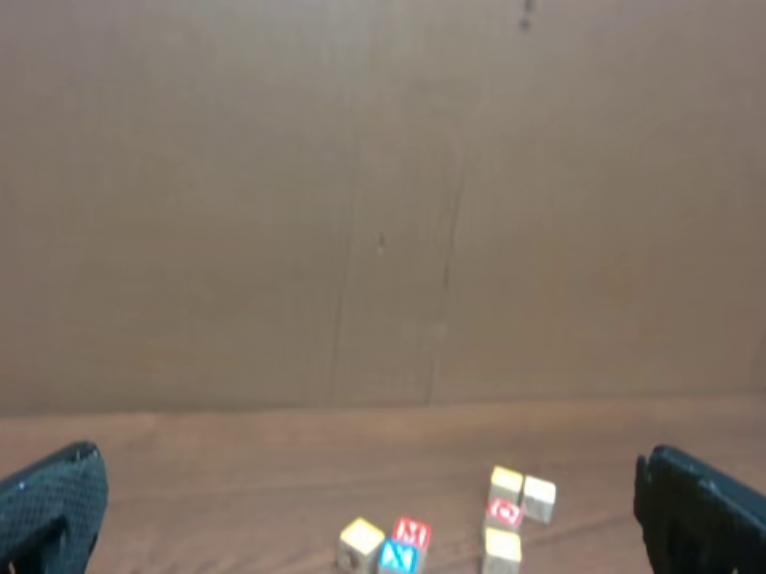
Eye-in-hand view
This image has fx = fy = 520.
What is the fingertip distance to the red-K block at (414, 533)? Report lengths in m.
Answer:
around 0.415m
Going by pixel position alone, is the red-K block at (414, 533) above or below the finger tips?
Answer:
below
